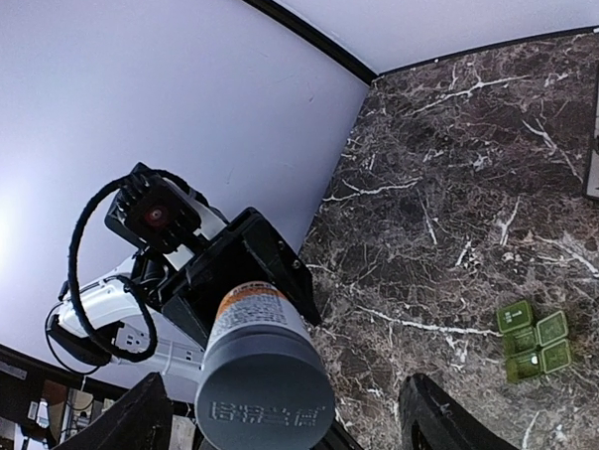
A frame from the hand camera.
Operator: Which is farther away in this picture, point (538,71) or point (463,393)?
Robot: Point (538,71).
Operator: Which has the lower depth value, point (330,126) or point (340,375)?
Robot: Point (340,375).
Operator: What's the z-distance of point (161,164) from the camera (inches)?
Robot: 26.6 inches.
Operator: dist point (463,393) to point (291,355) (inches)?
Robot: 13.8 inches.
